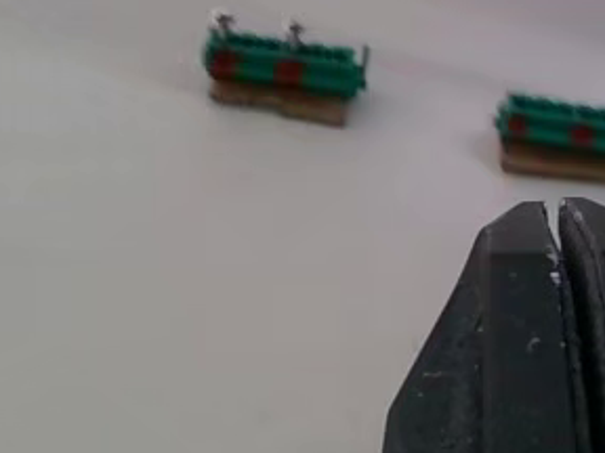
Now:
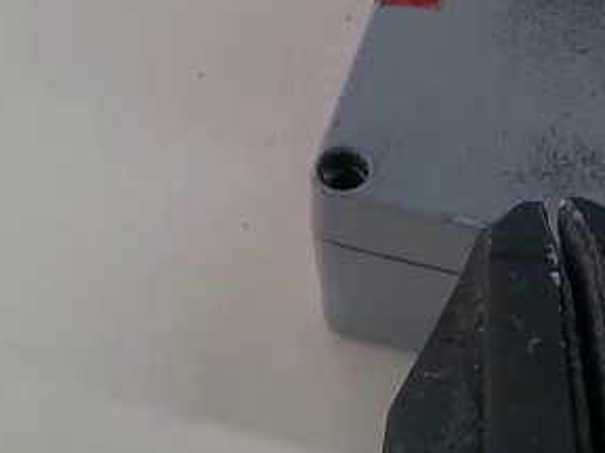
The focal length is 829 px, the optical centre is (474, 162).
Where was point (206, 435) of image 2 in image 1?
out of view
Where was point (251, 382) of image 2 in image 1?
out of view
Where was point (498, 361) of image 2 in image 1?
on the gripper
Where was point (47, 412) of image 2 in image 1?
out of view
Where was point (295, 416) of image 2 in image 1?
out of view
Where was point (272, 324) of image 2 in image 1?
out of view
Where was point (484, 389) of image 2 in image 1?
on the gripper
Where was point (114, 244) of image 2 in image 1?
out of view
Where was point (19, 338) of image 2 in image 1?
out of view
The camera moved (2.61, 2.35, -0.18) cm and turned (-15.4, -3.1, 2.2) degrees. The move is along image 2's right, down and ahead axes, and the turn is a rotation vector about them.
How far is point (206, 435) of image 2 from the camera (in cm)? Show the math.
Same point in image 1: out of view, so can't triangulate
Estimated depth: about 13.5 cm
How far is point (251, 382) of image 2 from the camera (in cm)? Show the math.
Same point in image 1: out of view, so can't triangulate
Estimated depth: about 14.0 cm
